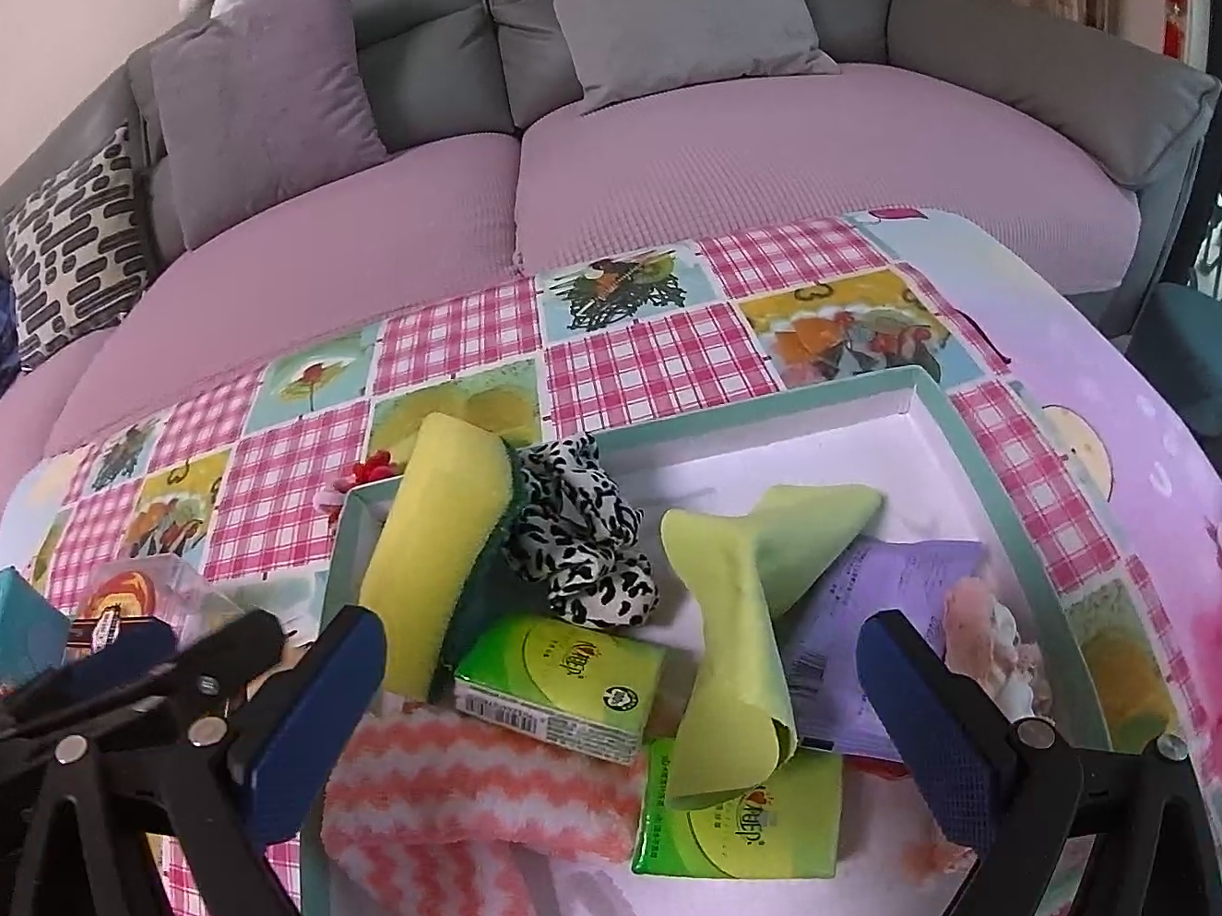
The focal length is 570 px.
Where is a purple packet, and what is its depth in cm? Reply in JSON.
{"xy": [910, 578], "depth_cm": 18.0}
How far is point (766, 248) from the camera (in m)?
0.386
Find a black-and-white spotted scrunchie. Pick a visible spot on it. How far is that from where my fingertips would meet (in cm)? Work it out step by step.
Where the fingertips would meet: at (621, 601), depth ≈ 12.9 cm
Black-and-white spotted scrunchie: at (572, 541), depth ≈ 20.7 cm
Forward = object depth − fingertip depth = 20.7 − 12.9 = 7.8 cm
Right of the fingertips ≈ -1.7 cm
Down from the fingertips ≈ -0.1 cm
Total distance = √(forward² + right² + down²) = √(7.8² + (-1.7)² + (-0.1)²) = 8.0 cm
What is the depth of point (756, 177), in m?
0.489
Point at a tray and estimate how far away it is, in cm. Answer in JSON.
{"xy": [884, 429], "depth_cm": 25.7}
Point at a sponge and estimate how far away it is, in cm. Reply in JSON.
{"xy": [455, 500], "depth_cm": 17.0}
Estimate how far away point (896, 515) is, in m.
0.227
